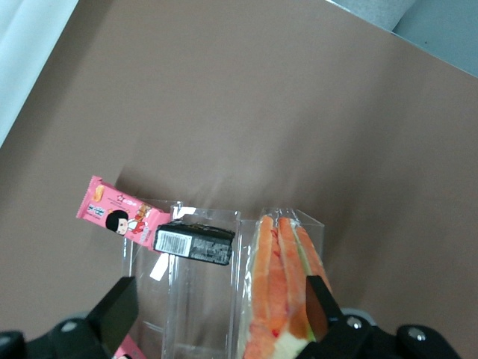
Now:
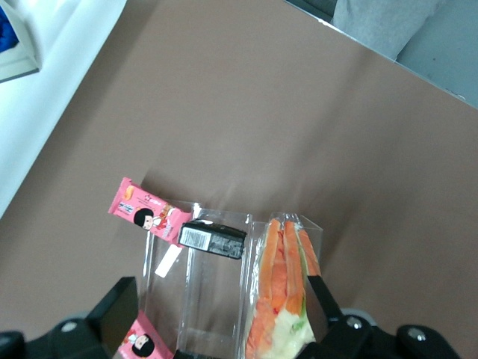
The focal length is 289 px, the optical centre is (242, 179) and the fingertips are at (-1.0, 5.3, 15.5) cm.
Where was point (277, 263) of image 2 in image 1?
[273, 268]
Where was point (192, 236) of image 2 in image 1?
[169, 241]
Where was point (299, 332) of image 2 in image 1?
out of view
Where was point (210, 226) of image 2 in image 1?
[191, 227]
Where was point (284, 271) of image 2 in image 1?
[281, 281]
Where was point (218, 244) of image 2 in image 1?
[201, 249]
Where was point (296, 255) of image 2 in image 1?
[296, 257]
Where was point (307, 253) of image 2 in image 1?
[308, 254]
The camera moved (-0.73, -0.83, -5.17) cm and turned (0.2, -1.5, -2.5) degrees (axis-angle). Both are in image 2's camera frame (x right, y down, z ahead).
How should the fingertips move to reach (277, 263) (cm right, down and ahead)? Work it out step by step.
In image 1: (273, 268)
Lens distortion: small
Without the rotation = (273, 268) rotated by (-0.2, 1.5, 2.5) degrees = (277, 271)
Parallax in y = 271 - 263 = 8 px, too small to triangulate
Depth ≈ 24.1 cm
Right of the camera = (x - centre x) * depth / focal length = (277 - 242) * 24.1 / 289 = 2.9 cm
Down from the camera = (y - centre y) * depth / focal length = (263 - 179) * 24.1 / 289 = 7.0 cm
Offset = (right, down, depth) - fingertips = (2.9, 7.0, 24.1) - (-1.0, 5.3, 15.5) = (3.9, 1.7, 8.6) cm
If I closed now, would that point be between the fingertips? no
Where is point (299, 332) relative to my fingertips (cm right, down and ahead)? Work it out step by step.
In image 1: out of view, so can't triangulate
Depth ≈ 21.9 cm
Right of the camera = (x - centre x) * depth / focal length = (299 - 242) * 21.9 / 289 = 4.3 cm
Down from the camera = (y - centre y) * depth / focal length = (332 - 179) * 21.9 / 289 = 11.6 cm
Offset = (right, down, depth) - fingertips = (4.3, 11.6, 21.9) - (-1.0, 5.3, 15.5) = (5.3, 6.3, 6.4) cm
If I closed now, would that point be between the fingertips? no
